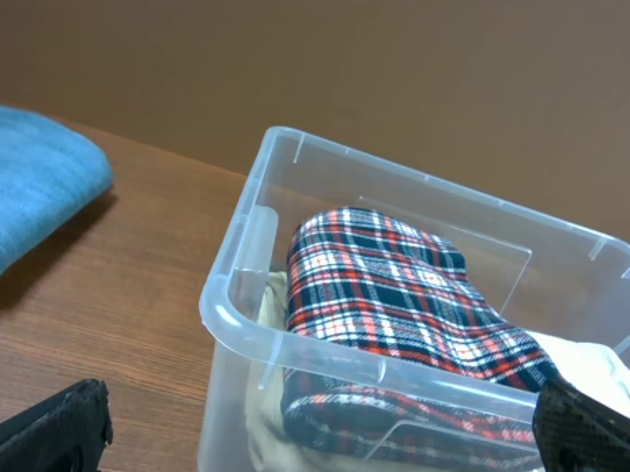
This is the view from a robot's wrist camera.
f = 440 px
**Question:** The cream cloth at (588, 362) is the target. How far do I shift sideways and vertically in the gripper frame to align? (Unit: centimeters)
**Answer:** 22.8 centimeters right, 18.6 centimeters down

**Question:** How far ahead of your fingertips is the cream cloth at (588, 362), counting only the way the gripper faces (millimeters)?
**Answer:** About 227 millimeters

